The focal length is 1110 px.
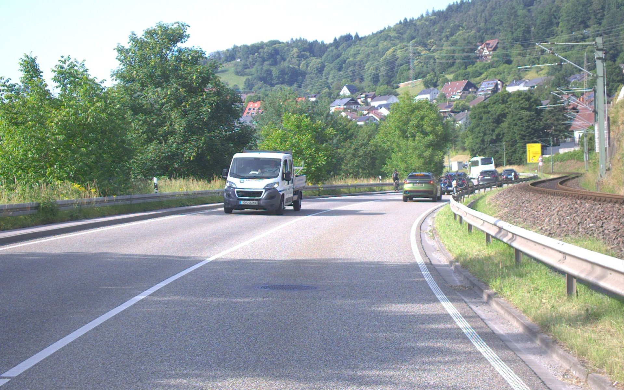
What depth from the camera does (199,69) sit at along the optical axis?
55.1m

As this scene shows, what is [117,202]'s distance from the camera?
35506 mm

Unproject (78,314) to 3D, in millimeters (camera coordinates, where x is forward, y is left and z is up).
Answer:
(11800, 2451, -1299)

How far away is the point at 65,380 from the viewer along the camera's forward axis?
8216 mm

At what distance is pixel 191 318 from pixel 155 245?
11.0 metres

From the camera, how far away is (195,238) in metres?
25.0

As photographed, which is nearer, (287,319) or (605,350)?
(605,350)

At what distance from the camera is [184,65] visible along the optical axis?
2192 inches

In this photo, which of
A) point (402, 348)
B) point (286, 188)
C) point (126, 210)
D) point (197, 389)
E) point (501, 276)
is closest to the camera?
point (197, 389)

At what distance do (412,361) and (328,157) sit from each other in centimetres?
6334

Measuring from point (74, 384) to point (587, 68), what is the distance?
52.2m

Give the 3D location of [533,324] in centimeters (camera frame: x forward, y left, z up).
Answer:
(1132, -228, -135)

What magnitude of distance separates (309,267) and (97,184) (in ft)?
64.3

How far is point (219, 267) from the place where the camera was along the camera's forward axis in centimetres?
1765

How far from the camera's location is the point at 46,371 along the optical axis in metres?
8.38

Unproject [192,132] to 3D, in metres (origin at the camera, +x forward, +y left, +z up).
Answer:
(53.84, 5.69, 2.81)

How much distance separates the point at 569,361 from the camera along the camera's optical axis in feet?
30.2

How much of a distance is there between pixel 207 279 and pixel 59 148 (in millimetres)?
22148

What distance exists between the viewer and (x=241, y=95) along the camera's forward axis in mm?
55079

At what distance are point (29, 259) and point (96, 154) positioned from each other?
60.5 feet

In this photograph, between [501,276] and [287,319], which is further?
[501,276]

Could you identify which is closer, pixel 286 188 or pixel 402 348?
pixel 402 348

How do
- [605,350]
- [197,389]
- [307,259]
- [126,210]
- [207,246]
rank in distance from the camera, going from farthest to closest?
[126,210] > [207,246] > [307,259] > [605,350] > [197,389]
